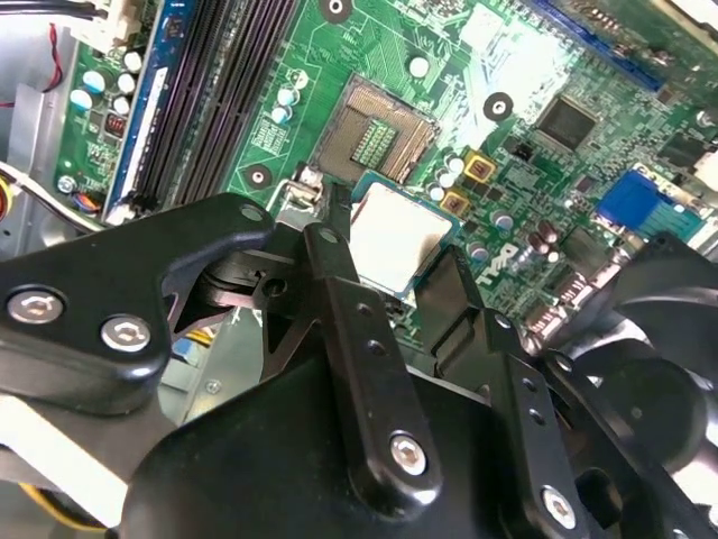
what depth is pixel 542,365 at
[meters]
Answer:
about 0.116 m
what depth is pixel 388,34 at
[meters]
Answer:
about 0.167 m
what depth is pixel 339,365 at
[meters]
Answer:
about 0.075 m
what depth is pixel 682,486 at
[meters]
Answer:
about 0.121 m
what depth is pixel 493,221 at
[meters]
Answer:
about 0.205 m
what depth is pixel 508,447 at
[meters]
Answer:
about 0.077 m
